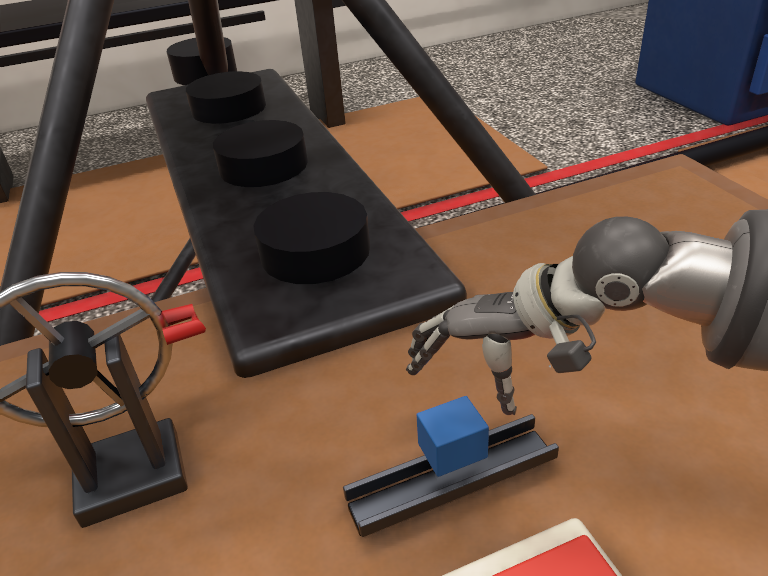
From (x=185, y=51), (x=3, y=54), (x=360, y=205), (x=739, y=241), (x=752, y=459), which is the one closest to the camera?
(x=739, y=241)

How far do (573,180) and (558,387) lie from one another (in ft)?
7.452

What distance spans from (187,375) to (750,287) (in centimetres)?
71.3

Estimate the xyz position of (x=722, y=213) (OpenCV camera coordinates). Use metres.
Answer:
(0.590, -0.130, 1.146)

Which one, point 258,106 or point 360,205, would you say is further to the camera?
point 258,106

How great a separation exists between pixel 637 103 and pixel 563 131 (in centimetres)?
54.7

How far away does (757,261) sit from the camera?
1.437 ft

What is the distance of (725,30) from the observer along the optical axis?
310.3 centimetres

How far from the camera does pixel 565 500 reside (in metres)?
0.715

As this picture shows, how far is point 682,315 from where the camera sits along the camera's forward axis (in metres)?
0.486

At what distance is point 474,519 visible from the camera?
27.73 inches

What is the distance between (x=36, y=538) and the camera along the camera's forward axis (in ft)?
2.372

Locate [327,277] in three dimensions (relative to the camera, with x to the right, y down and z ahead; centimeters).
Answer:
(-8.6, -1.6, 99.9)

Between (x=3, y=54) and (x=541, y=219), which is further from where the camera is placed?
(x=3, y=54)

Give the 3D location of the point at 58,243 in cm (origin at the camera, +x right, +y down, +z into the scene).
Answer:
(-137.1, -18.7, 276.9)

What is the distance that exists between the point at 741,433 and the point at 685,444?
0.070 meters

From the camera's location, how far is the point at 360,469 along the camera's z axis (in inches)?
30.18

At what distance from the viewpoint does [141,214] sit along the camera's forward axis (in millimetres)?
2918

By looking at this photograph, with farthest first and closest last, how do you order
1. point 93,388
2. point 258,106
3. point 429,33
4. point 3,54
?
point 429,33 > point 3,54 > point 258,106 > point 93,388

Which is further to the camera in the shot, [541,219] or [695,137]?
[695,137]

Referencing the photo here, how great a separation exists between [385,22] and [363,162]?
1878 millimetres

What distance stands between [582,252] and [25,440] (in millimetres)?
730

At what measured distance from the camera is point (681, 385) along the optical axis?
83.6 centimetres
